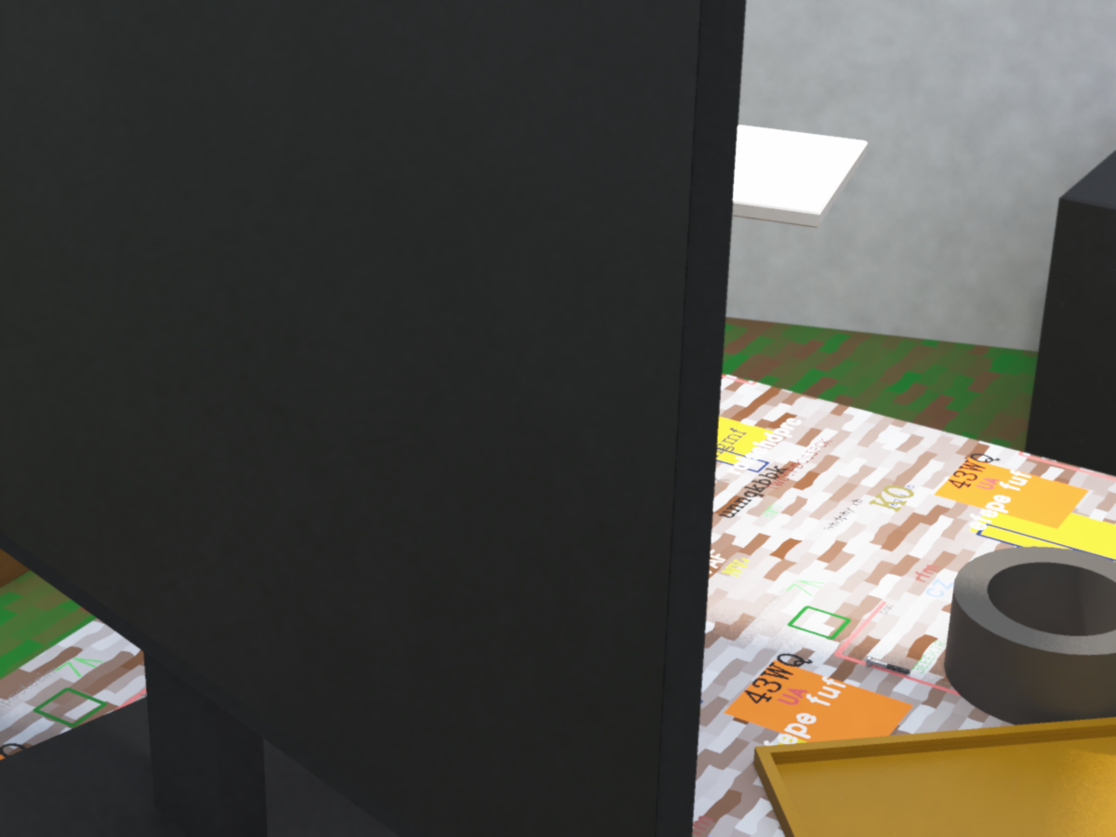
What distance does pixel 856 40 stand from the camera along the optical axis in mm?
3450

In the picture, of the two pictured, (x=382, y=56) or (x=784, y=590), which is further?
(x=784, y=590)

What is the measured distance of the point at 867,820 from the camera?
1002mm

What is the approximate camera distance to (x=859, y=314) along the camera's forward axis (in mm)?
3653

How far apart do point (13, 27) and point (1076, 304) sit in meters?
2.42

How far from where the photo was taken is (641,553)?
65.8cm

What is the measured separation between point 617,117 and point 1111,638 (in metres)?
0.57

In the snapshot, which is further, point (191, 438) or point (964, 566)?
point (964, 566)

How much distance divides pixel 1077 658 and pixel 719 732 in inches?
7.24

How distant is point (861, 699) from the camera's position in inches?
43.35

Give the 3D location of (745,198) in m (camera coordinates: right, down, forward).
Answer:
(0.089, -0.104, 0.992)

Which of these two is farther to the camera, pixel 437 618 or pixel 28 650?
pixel 28 650

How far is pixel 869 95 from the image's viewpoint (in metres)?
3.48

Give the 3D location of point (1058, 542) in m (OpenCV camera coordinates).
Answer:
(0.300, 0.075, 1.260)

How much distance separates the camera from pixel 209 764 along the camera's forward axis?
93.4cm

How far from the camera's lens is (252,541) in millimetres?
831

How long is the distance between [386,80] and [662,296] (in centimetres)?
13.2

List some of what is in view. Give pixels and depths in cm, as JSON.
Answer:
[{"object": "bolt", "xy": [885, 665], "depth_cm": 112.5}]
